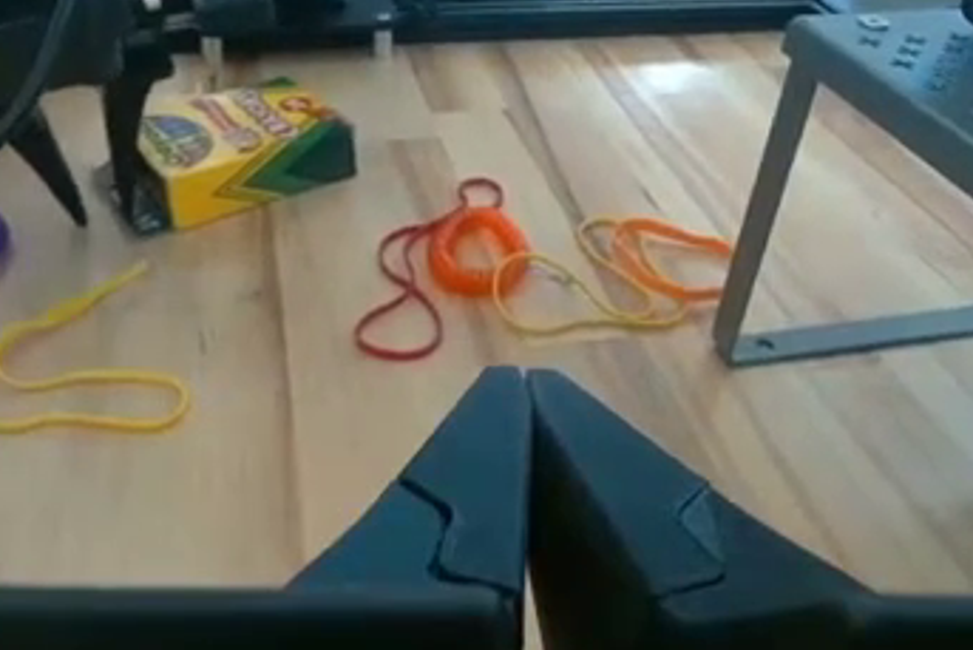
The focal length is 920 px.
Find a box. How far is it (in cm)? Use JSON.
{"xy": [245, 146], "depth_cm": 42.8}
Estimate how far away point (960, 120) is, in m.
0.229
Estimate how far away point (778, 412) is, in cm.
33.8
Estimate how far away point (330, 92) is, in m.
0.544
